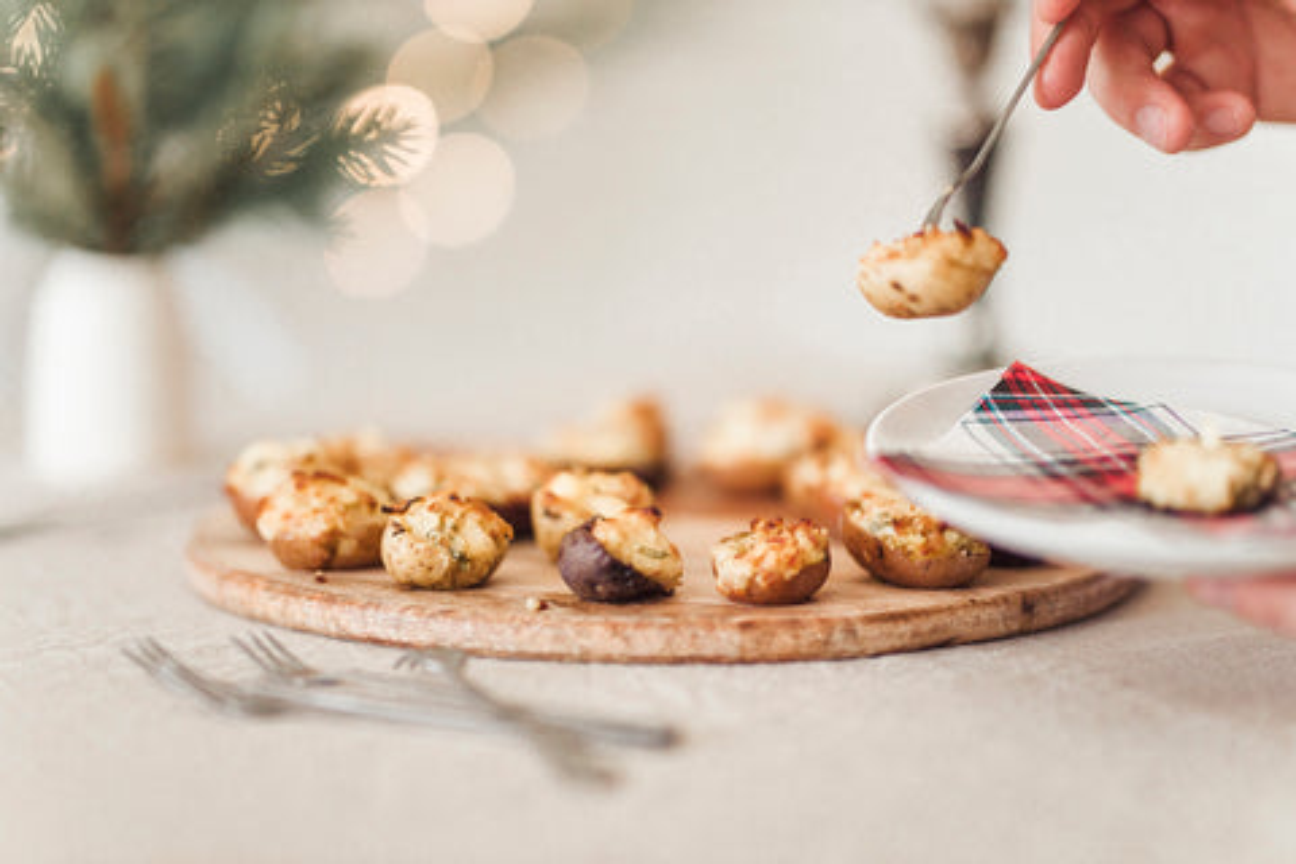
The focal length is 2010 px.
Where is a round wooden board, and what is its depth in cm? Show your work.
Pixel: (641, 625)
Opposite edges: (195, 584), (1119, 600)
Apparent size = √((1119 - 195)² + (600 - 584)²) = 924 px
Real size ≈ 37.9 cm
Depth = focal length × real size / apparent size = 2010 × 37.9 / 924 = 82.4 cm
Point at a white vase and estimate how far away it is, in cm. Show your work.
Pixel: (103, 371)
Opposite edges: (98, 481), (109, 255)
Apparent size = √((109 - 98)² + (481 - 255)²) = 226 px
Real size ≈ 13.6 cm
Depth = focal length × real size / apparent size = 2010 × 13.6 / 226 = 121.0 cm
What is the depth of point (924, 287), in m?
0.800
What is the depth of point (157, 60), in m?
1.137
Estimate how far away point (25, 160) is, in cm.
111.5
